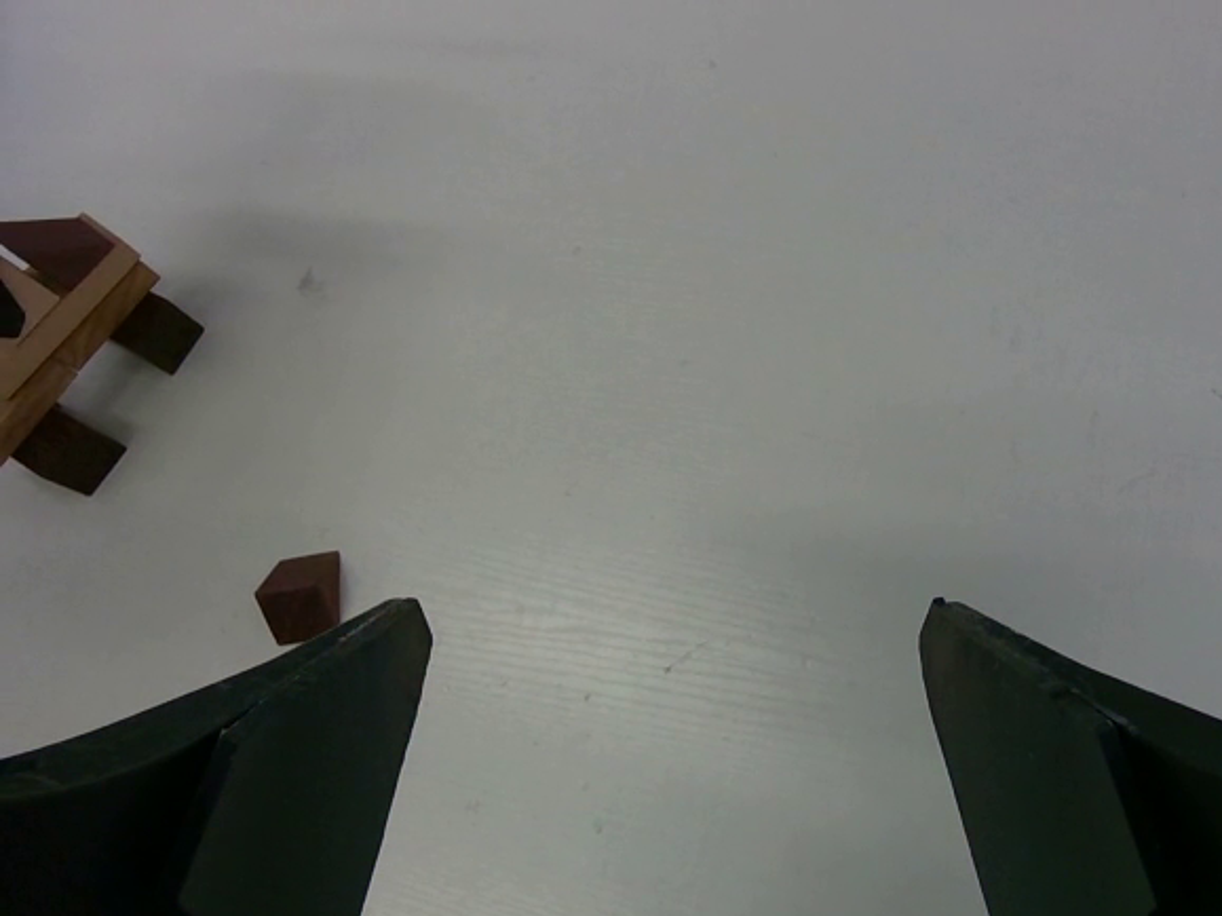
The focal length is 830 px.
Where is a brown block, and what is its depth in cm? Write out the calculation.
Location: (298, 598)
Edges: (259, 607), (340, 591)
Size in the image = √((340 - 259)² + (607 - 591)²) = 83 px
True size ≈ 3.4 cm
Depth = focal length × true size / size in the image = 830 × 3.4 / 83 = 34.0 cm
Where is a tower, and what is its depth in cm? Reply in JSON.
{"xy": [74, 340], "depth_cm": 38.2}
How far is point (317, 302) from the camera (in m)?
0.425
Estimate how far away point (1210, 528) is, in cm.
33.7
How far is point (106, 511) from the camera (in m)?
0.402
